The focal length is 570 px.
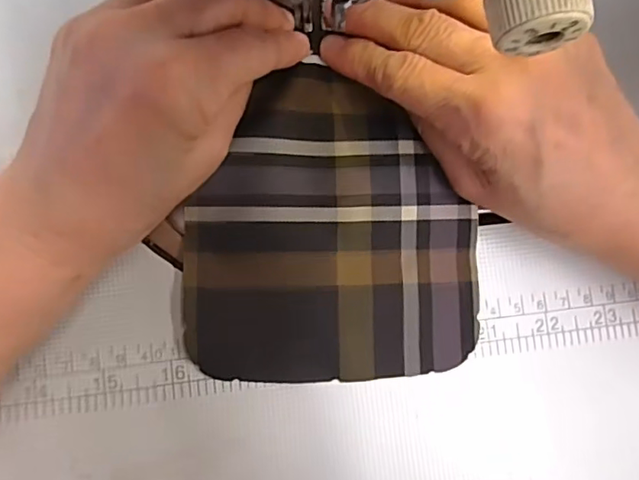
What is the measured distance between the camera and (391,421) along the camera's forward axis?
0.225 metres

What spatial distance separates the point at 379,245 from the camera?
0.757 feet

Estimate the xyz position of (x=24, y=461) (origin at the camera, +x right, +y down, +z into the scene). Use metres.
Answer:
(-0.110, 0.082, 0.213)

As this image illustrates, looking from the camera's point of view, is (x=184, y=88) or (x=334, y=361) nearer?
(x=184, y=88)

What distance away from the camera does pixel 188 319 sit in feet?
0.722

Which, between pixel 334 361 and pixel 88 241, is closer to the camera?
pixel 88 241

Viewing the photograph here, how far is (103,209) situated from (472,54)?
13.5cm

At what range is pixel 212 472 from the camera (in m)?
0.215

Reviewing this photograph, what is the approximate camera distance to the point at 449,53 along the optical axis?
7.88 inches

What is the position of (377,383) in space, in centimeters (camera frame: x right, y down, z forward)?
(2.3, 5.7, 22.6)

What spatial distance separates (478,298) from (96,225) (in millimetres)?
148

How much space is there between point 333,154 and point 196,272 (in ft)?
0.236

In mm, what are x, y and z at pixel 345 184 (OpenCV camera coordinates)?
(10, -22, 228)

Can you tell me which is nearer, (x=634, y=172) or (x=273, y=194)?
(x=634, y=172)

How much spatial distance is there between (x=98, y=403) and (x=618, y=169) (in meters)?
0.207

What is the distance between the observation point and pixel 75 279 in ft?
0.639

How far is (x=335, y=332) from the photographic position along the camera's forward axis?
0.741 feet

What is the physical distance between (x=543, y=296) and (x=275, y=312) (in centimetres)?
11.1

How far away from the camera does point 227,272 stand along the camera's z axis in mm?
224

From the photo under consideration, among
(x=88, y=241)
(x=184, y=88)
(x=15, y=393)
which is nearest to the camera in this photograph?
(x=184, y=88)

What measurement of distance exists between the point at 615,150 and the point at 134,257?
0.593 feet

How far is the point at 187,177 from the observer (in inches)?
7.71

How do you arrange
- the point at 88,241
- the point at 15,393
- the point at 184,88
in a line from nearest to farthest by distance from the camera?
the point at 184,88
the point at 88,241
the point at 15,393
